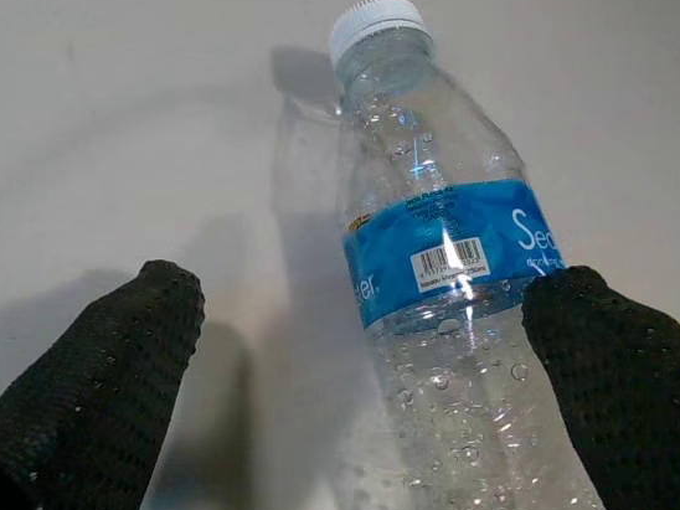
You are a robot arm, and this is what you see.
The bottle @ <434, 237> has a depth from the camera of 114 mm.
The spot at pixel <442, 407> has a depth from the camera of 112 mm.
The spot at pixel <268, 212> has a depth from the camera of 151 mm.
